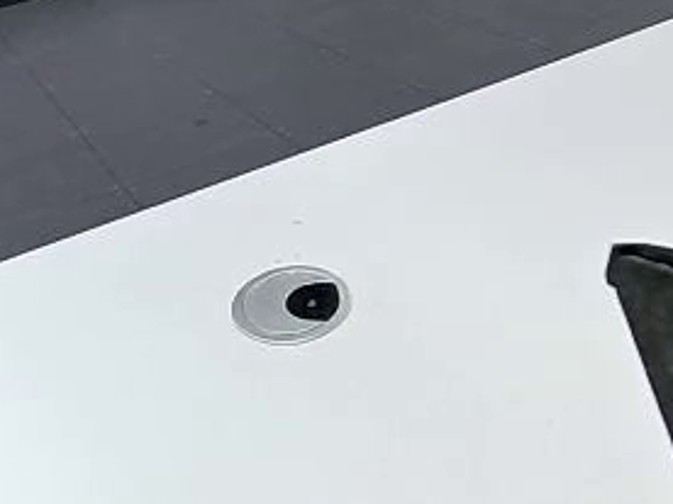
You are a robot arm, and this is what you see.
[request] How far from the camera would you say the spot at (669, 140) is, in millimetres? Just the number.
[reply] 471
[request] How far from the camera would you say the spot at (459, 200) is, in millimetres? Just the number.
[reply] 435
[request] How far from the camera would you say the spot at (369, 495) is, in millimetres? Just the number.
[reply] 271
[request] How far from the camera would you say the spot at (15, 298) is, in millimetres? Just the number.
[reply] 395
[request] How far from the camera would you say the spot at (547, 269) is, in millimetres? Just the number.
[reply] 375
